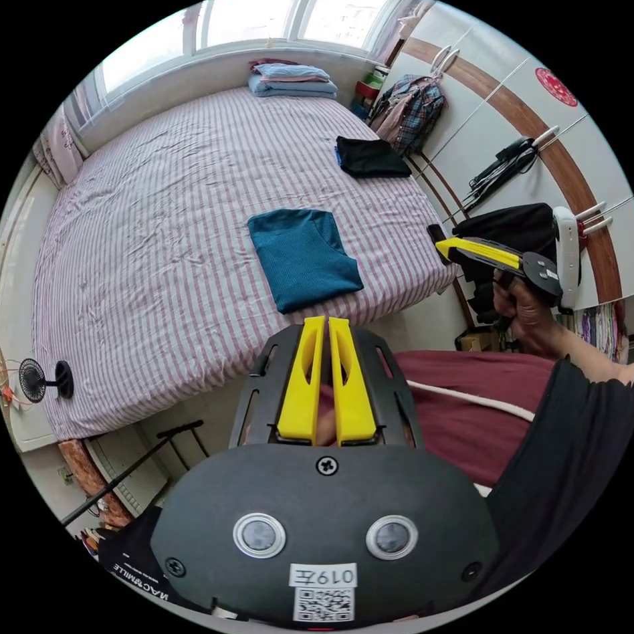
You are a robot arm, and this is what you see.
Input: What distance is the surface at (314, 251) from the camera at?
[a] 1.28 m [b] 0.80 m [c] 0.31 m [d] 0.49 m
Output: [d] 0.49 m
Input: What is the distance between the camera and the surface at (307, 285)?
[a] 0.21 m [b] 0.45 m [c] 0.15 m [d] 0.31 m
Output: [b] 0.45 m
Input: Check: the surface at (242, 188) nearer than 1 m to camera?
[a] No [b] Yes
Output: [b] Yes
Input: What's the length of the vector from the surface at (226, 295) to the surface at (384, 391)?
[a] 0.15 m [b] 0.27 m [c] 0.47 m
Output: [c] 0.47 m
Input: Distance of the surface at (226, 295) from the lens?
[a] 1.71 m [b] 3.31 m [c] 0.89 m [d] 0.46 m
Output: [d] 0.46 m
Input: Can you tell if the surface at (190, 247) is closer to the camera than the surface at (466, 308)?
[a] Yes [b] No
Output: [a] Yes
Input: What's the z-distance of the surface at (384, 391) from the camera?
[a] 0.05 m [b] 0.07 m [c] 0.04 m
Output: [b] 0.07 m
